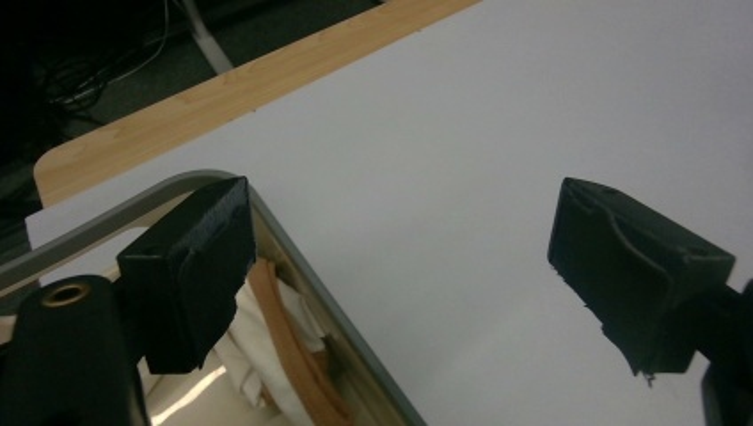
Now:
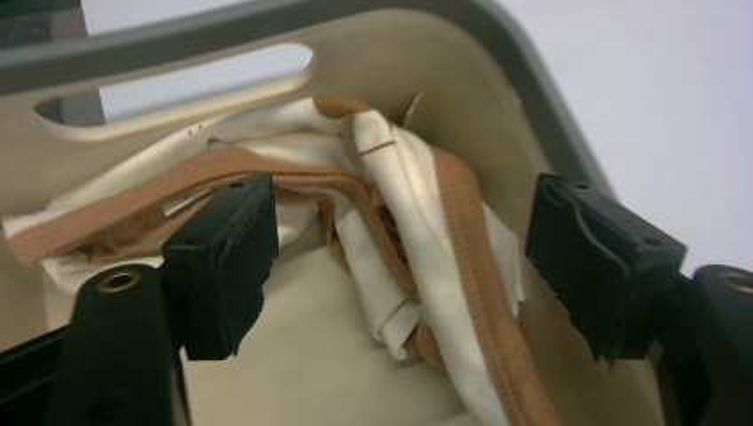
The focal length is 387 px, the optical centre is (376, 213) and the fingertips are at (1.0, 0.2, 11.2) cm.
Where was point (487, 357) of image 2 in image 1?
[290, 378]
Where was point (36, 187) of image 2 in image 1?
out of view
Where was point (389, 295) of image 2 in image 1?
[241, 367]
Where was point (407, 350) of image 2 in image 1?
[264, 401]
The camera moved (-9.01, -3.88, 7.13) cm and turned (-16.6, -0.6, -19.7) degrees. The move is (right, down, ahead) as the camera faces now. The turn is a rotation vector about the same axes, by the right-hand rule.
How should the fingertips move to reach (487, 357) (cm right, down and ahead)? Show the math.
In image 1: (290, 378)
Lens distortion: small
Corrected for the turn = (290, 378) rotated by (16.6, 0.6, 19.7) degrees = (271, 224)
Disparity in x = 271 − 487 = -216 px
Pixels from centre = 271 − 376 = -105 px
Depth = (focal length × move right − pixels from centre × move ahead) / disparity = (387 × (-9.01) − (-105) × 7.13) / (-216) = (-3486.87 − (-748.65)) / (-216) = -2738.22 / (-216) = 12.7 cm
Right of the camera = (x − centre x) × depth / focal length = (487 − 376) × 12.7 / 387 = 3.6 cm
Down from the camera = (y − centre y) × depth / focal length = (357 − 213) × 12.7 / 387 = 4.7 cm
Offset = (right, down, depth) − fingertips = (3.6, 4.7, 12.7) − (1.0, 0.2, 11.2) = (2.6, 4.5, 1.5) cm
Between the fingers? no
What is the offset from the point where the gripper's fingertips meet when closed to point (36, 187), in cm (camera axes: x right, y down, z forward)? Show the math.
In image 1: out of view, so can't triangulate
Estimated depth ≈ 13.5 cm
Right of the camera = (x − centre x) × depth / focal length = (36 − 376) × 13.5 / 387 = -11.9 cm
Down from the camera = (y − centre y) × depth / focal length = (187 − 213) × 13.5 / 387 = -0.9 cm
Offset = (right, down, depth) − fingertips = (-11.9, -0.9, 13.5) − (1.0, 0.2, 11.2) = (-12.9, -1.1, 2.3) cm
Between the fingers? no
